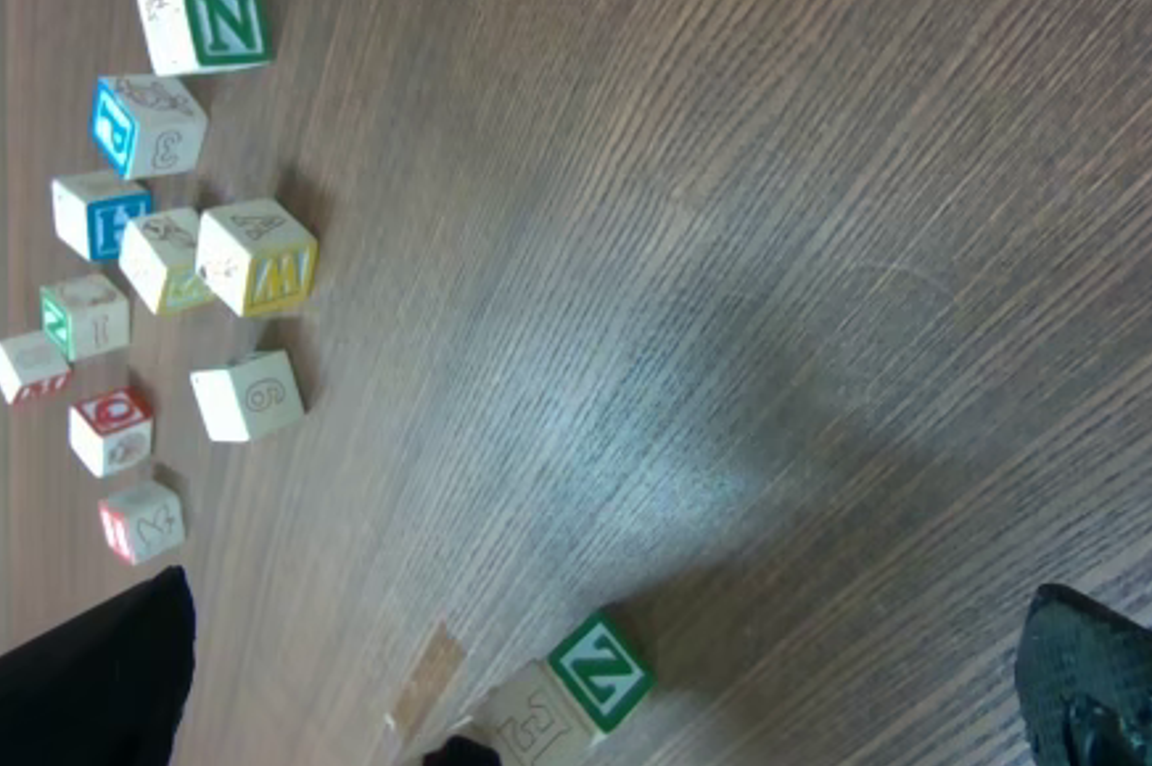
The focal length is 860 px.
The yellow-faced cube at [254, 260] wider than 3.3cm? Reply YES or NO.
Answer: YES.
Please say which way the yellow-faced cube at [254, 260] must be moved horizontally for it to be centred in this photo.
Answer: Right.
